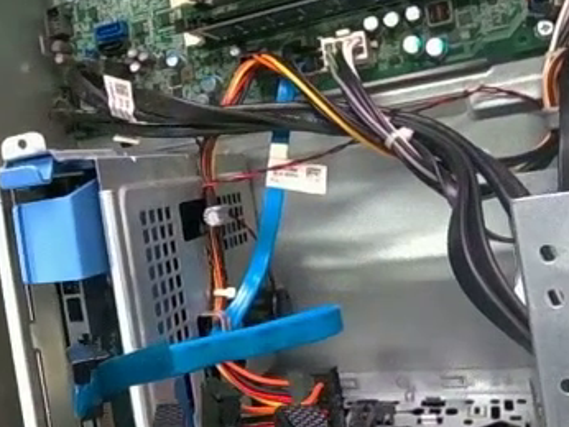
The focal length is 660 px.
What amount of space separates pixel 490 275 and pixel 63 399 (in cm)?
14.0

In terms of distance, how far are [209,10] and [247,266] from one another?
5.22 inches

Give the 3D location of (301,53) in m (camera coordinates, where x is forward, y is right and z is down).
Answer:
(0.303, 0.007, -0.074)

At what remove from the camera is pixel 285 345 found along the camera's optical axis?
179 mm

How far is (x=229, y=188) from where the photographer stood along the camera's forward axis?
302mm

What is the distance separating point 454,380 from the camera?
13.02 inches

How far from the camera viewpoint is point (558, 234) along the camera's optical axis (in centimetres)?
15.6

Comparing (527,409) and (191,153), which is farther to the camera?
(527,409)

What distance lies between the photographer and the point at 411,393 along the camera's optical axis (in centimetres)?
32.9

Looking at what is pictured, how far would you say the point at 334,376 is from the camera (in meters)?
0.207

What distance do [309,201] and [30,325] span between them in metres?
0.168

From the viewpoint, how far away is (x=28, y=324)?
0.697ft

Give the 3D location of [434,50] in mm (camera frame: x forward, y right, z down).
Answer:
(292, 65, -71)

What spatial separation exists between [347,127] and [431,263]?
0.101m

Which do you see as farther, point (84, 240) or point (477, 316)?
point (477, 316)

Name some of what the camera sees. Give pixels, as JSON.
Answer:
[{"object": "flat blue cable", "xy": [212, 350]}]

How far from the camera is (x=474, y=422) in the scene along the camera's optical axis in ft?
0.960

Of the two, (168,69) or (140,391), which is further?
(168,69)
